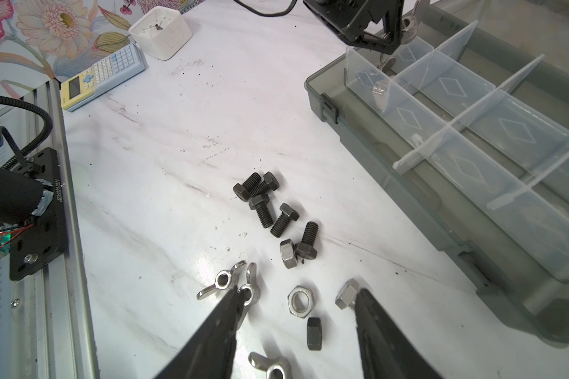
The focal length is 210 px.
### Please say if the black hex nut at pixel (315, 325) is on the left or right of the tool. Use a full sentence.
To grasp the black hex nut at pixel (315, 325), the jaws have to slide right.

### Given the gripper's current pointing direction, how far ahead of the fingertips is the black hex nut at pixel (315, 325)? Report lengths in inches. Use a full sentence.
Along the gripper's pointing direction, the black hex nut at pixel (315, 325) lies ahead of the fingertips by 1.9 in.

